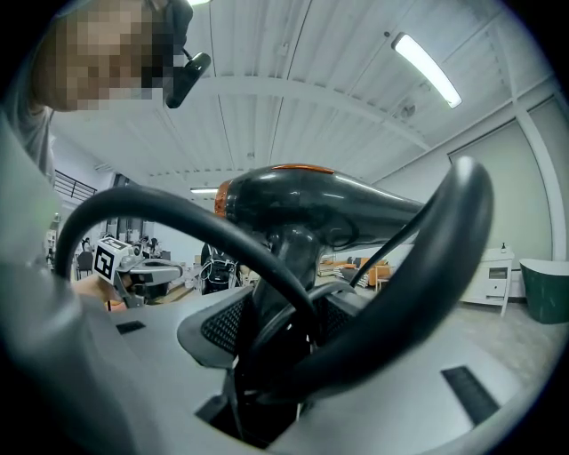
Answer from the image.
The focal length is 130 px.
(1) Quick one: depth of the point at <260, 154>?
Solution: 225.4 cm
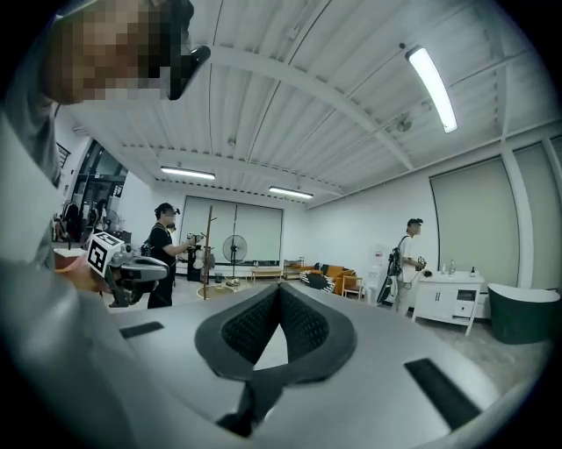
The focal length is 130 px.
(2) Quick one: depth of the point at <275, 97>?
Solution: 118.5 cm
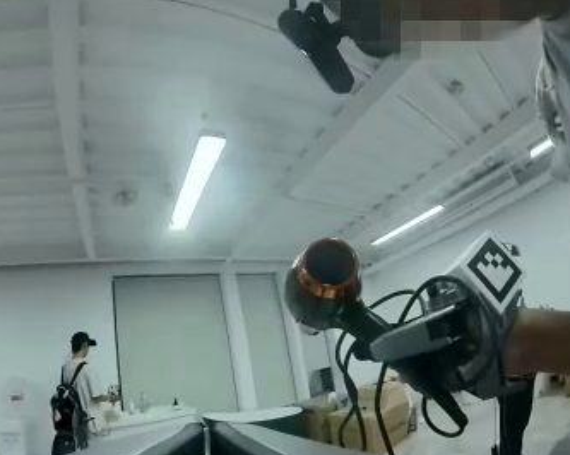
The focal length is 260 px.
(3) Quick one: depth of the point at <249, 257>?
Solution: 397.9 cm
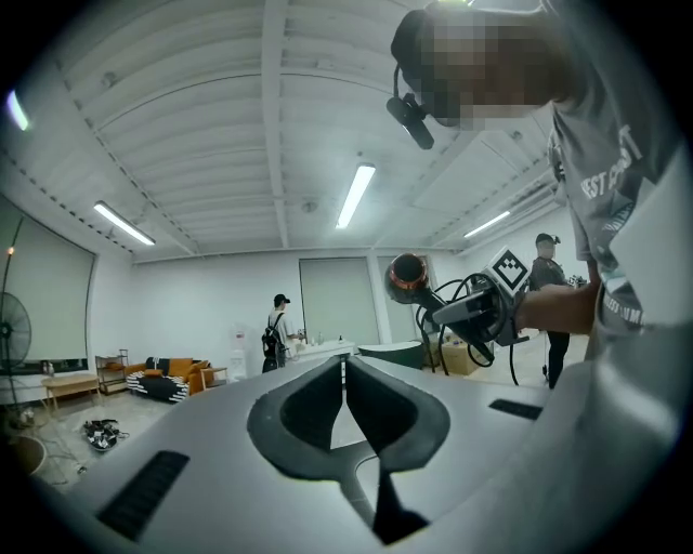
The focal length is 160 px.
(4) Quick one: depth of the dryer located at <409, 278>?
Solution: 26.5 cm
